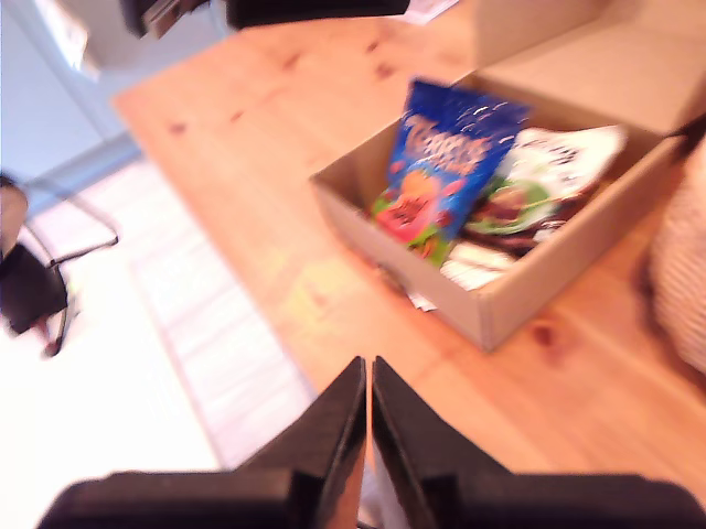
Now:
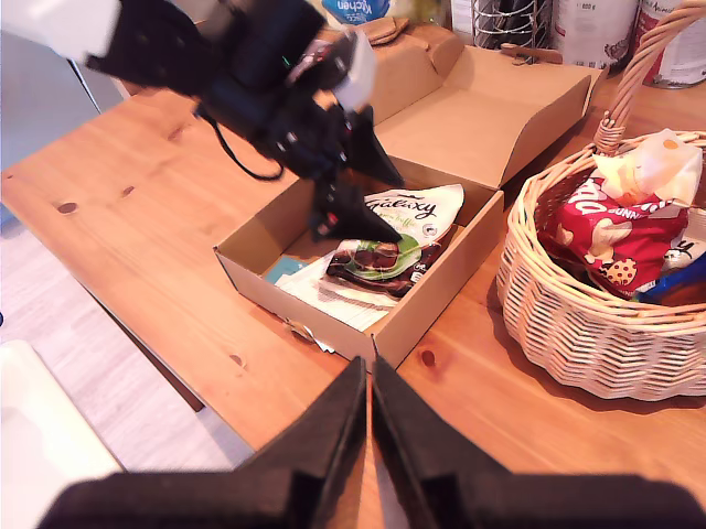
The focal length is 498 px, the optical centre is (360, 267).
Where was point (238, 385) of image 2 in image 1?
[317, 329]
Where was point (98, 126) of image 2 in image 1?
[219, 51]
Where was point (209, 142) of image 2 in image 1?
[323, 73]
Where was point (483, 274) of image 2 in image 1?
[630, 244]
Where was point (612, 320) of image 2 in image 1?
out of view
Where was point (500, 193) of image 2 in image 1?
[669, 141]
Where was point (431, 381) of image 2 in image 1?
[544, 366]
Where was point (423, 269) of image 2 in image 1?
[551, 227]
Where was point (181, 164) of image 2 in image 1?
[292, 93]
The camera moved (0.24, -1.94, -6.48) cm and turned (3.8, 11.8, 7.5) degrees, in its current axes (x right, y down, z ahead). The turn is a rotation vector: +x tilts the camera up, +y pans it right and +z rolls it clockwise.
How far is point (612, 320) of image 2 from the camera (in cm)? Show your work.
Same point in image 1: out of view, so can't triangulate
Depth ≈ 29.9 cm
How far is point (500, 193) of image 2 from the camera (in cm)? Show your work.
Same point in image 1: (669, 141)
Lens distortion: small
Corrected for the turn = (669, 141) rotated by (-3.8, -11.8, -7.5) degrees = (524, 157)
Parallax in y = 157 - 193 = -36 px
Pixels from centre = 157 - 267 = -110 px
Depth = (focal length × move down - pixels from centre × move ahead) / parallax = (498 × (-1.94) - (-110) × (-6.48)) / (-36) = (-966.12 - 712.8) / (-36) = -1678.92 / (-36) = 46.6 cm
